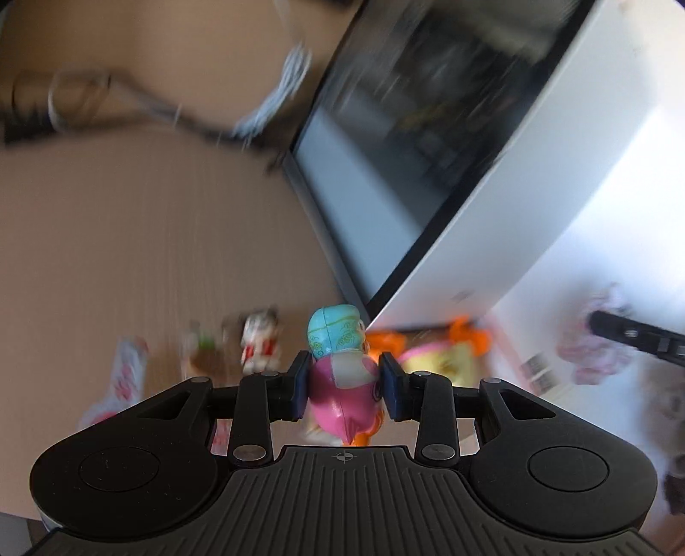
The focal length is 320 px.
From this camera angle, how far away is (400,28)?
0.913 ft

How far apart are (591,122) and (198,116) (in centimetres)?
53.5

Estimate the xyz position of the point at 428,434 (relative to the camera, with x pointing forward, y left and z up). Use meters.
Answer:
(0.068, -0.020, -0.035)

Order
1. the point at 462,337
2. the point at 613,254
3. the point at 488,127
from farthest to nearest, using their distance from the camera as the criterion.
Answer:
1. the point at 462,337
2. the point at 613,254
3. the point at 488,127

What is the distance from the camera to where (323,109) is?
424 millimetres

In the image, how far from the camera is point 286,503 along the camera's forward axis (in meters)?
0.047

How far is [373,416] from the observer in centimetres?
12.1

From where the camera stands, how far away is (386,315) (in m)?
0.301

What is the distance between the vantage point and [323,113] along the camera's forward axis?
420 mm

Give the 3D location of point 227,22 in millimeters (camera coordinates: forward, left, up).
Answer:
(332, 173, 386)

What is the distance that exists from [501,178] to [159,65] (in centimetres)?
48.9

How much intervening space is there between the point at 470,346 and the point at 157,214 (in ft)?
1.243

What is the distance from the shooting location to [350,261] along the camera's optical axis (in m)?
0.341

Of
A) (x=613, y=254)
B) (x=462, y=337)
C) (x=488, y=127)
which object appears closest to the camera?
(x=488, y=127)

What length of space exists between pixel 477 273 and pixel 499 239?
0.044 m

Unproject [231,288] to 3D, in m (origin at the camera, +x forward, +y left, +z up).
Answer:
(0.290, 0.106, -0.004)

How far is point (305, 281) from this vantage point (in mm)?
341

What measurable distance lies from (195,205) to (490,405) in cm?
36.8

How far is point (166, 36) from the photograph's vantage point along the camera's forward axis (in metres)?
0.309

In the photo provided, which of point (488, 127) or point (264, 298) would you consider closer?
point (488, 127)

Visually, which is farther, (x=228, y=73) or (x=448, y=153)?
(x=228, y=73)

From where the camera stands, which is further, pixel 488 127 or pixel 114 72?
pixel 114 72

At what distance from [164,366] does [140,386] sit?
2.6cm
